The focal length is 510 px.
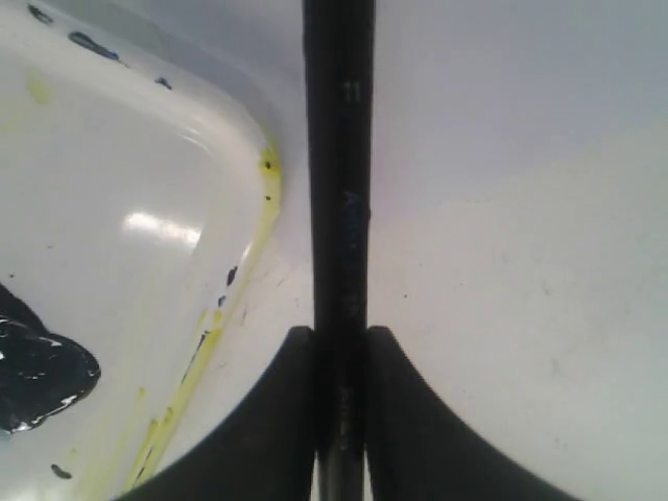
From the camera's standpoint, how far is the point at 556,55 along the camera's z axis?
0.487 feet

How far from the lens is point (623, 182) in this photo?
0.536 ft

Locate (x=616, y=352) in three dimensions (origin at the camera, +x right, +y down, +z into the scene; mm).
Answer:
(103, 46, 189)

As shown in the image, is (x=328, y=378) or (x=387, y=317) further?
(x=387, y=317)

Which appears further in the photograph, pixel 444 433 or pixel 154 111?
pixel 154 111

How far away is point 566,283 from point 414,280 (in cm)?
5.2

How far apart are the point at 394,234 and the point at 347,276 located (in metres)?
0.076

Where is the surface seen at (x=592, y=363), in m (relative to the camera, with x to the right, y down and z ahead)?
(0.096, 0.050, 0.191)

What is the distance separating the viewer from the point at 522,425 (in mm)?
203

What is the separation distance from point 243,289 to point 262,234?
0.074ft

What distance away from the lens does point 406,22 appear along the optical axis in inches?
5.72

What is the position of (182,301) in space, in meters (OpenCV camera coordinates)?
(-0.052, 0.026, 0.179)

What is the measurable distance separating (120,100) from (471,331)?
0.457 ft

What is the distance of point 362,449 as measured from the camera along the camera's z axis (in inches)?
4.37

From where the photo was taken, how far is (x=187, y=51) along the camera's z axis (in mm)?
149

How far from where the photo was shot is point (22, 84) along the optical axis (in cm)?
15.1

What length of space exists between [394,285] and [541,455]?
9.9 cm

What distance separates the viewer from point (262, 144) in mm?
148

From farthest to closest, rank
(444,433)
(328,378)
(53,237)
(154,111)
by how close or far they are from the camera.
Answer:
(53,237)
(154,111)
(328,378)
(444,433)

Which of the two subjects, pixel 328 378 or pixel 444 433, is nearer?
pixel 444 433

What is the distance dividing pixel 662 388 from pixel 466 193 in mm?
113

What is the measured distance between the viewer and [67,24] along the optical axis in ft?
0.448

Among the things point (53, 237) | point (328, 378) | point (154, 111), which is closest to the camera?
point (328, 378)
